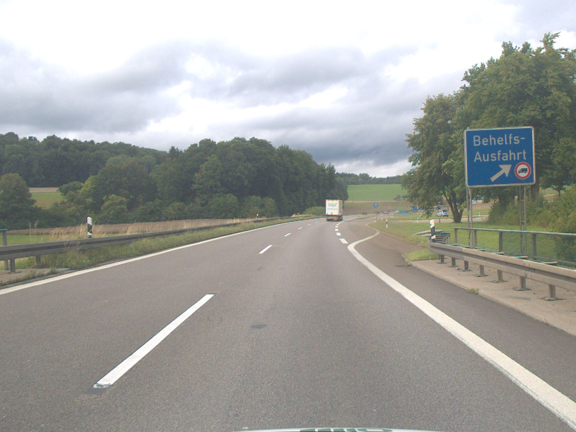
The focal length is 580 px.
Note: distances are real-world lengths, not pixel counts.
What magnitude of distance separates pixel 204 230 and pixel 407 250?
556 inches

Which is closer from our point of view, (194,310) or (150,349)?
(150,349)

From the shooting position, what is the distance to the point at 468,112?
55.4 meters

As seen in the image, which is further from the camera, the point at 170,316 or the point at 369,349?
the point at 170,316

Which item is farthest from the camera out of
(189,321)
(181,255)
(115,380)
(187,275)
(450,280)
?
(181,255)

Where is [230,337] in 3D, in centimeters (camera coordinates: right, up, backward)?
(-71, -143, -725)

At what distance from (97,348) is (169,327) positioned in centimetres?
132

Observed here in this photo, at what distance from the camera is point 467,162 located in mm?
20706

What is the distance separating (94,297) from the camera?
10.4m

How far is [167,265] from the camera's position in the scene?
17205 mm

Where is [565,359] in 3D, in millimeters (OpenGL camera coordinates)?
(2967, -1467, -6100)

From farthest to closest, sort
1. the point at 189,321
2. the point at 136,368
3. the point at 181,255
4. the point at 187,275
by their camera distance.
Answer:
the point at 181,255
the point at 187,275
the point at 189,321
the point at 136,368

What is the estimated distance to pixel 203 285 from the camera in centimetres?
1238

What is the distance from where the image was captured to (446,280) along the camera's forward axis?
13.7 metres

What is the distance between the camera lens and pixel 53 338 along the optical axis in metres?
7.04

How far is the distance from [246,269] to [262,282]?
3.22m

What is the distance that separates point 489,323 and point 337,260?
1153cm

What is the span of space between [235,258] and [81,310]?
35.5 feet

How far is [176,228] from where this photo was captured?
30063mm

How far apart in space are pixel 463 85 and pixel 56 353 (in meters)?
56.1

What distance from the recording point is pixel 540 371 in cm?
567

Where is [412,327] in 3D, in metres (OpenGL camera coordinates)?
(1.72, -1.46, -7.96)
